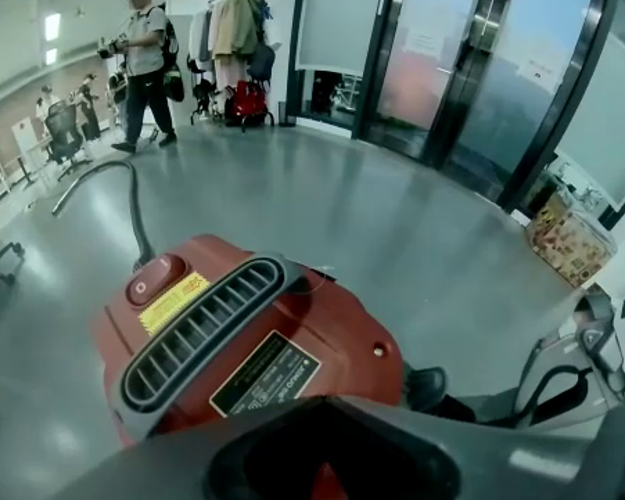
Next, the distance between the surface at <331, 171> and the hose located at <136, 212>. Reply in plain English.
It comes to 1178 mm.
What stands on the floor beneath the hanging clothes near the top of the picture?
A red bag is beneath the hanging clothes.
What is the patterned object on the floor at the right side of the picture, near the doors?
A cardboard box.
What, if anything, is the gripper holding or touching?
It is unclear whether the gripper is touching anything, although a red machine with a grey ribbed handle is directly in front of it.
